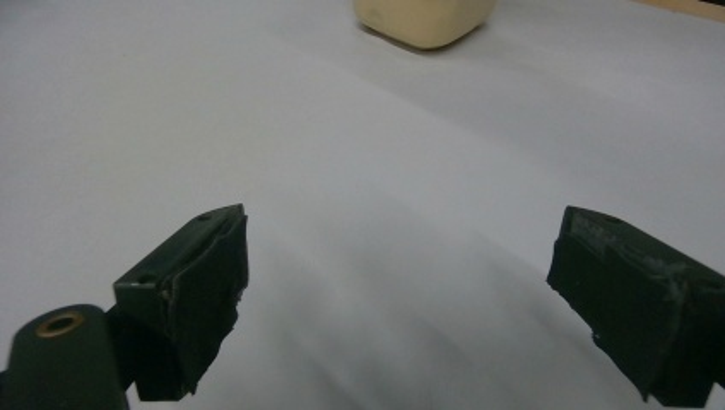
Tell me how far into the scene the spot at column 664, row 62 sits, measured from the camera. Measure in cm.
The z-distance from the camera to the spot at column 664, row 62 is 24.2 centimetres.
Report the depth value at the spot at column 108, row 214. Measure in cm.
The camera sees the spot at column 108, row 214 at a depth of 16.5 centimetres.
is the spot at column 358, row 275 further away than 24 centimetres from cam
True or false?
False
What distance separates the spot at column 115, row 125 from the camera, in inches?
From the viewpoint of this photo, the spot at column 115, row 125 is 8.1 inches away.
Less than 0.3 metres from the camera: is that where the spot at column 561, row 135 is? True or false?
True
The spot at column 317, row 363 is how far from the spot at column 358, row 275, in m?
The distance from the spot at column 358, row 275 to the spot at column 317, row 363 is 0.035 metres.
